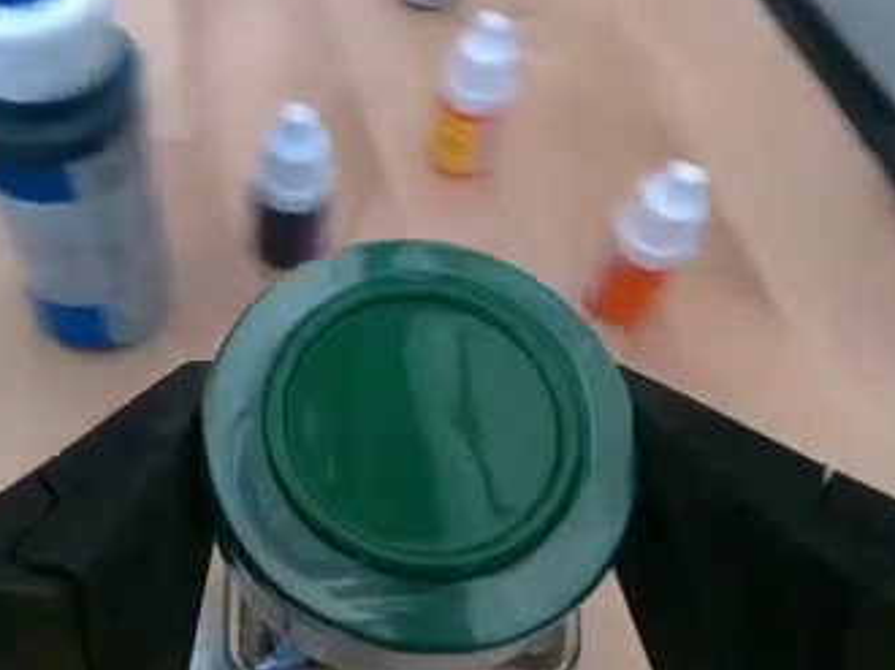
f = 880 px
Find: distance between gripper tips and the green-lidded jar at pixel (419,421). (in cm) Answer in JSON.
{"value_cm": 2.3}
